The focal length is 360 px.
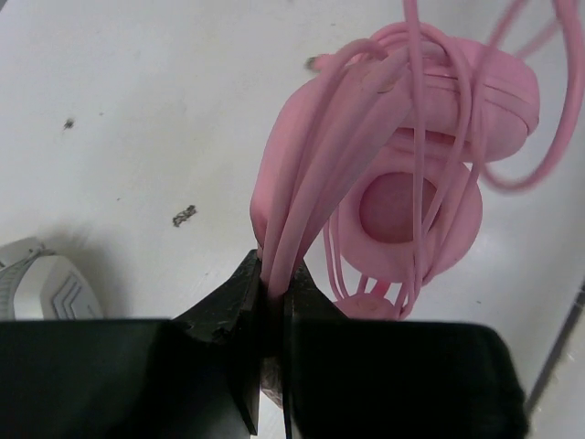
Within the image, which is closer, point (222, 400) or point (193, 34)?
point (222, 400)

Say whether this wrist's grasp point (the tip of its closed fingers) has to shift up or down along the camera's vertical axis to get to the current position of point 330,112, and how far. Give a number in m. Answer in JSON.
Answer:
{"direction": "up", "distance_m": 0.051}

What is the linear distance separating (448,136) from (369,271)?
0.306 feet

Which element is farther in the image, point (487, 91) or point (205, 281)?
point (205, 281)

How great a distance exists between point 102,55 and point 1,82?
0.120 m

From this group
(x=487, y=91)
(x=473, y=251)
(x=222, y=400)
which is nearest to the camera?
(x=222, y=400)

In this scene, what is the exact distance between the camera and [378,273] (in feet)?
0.718

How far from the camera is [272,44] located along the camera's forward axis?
387 millimetres

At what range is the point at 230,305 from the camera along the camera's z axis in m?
0.088

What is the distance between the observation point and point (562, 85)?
1.202ft

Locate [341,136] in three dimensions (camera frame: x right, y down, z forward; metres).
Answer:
(0.015, -0.026, 0.109)

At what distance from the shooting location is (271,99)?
382 millimetres

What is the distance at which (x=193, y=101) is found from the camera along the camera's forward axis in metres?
0.386

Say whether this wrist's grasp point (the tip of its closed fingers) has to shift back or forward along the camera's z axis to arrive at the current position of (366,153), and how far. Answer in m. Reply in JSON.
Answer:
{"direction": "back", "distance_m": 0.035}

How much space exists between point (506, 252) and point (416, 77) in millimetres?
292

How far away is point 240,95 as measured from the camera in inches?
15.11

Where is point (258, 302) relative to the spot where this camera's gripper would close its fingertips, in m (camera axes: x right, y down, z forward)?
(-0.003, 0.005, -0.053)

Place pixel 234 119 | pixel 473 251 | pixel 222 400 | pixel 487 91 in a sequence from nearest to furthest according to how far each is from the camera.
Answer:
1. pixel 222 400
2. pixel 487 91
3. pixel 473 251
4. pixel 234 119

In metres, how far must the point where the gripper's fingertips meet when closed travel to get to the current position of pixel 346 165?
0.056

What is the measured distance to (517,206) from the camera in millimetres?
358

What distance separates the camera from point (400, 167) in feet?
0.604

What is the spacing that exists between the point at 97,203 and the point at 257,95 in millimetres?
206

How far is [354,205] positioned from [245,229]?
183mm

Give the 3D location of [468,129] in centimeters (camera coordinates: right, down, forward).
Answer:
(7.7, -4.1, 15.6)

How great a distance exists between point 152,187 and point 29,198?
13.7cm

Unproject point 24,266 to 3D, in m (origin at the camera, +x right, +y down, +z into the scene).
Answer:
(-0.224, 0.037, 0.297)
